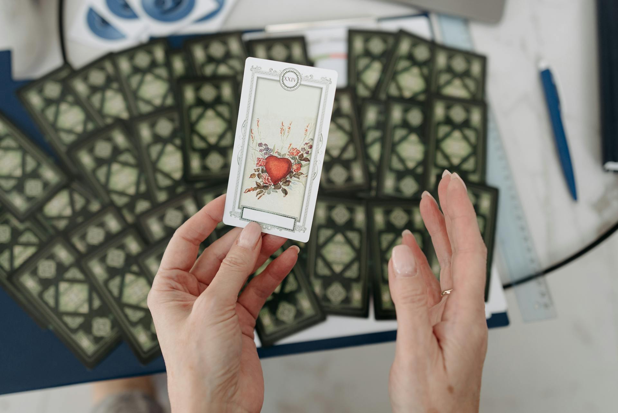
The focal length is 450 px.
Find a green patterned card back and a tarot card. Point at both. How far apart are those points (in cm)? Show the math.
Green patterned card back: pixel (126, 290), depth ≈ 38.0 cm
Tarot card: pixel (280, 146), depth ≈ 34.7 cm
Gap across the image ≈ 17.5 cm
Depth gap = 38.0 − 34.7 = 3.3 cm
Total distance = √(gap across the image² + depth gap²) = √(17.5² + 3.3²) = 17.8 cm
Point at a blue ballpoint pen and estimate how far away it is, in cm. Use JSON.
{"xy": [557, 125], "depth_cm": 42.8}
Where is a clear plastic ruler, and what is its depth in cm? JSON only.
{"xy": [509, 202], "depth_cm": 42.3}
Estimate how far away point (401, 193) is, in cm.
40.8
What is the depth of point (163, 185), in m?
0.40
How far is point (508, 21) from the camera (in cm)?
45.4
